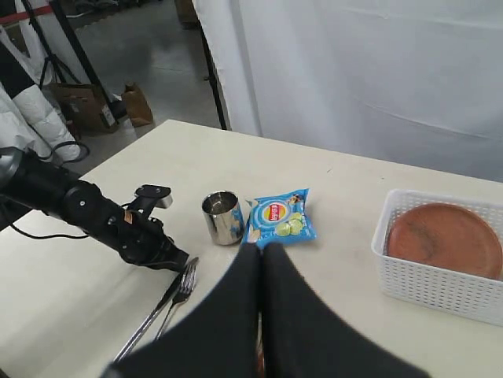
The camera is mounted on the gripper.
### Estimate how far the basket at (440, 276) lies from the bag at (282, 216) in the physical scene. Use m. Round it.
~0.27 meters

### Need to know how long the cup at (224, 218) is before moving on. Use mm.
I'd put the cup at (224, 218) at 100 millimeters.

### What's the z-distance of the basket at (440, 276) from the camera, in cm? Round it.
I'd estimate 49 centimeters.

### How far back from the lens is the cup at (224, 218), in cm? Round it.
67 centimeters.

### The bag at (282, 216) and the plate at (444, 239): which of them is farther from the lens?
The bag sits farther back.

